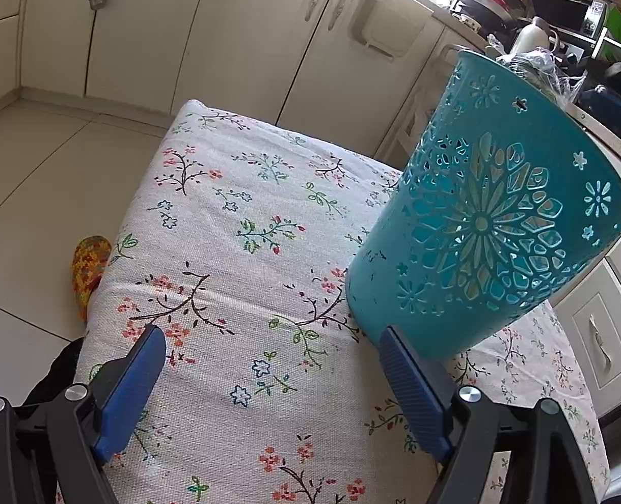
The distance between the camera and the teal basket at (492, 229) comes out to 4.5 inches.
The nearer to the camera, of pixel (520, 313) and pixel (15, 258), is pixel (520, 313).
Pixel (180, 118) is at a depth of 10.2 inches.
